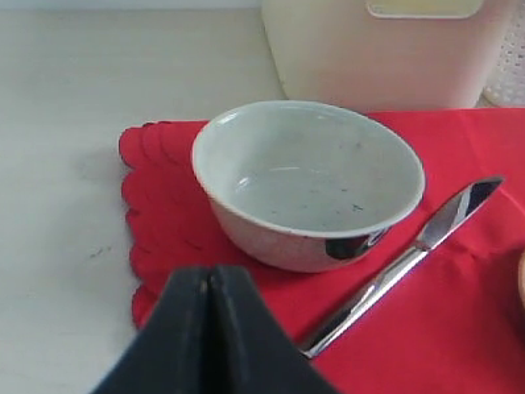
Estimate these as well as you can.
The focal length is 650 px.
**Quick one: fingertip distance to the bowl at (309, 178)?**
About 0.293 m.

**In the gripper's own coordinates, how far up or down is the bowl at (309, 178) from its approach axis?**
Down 0.091 m.

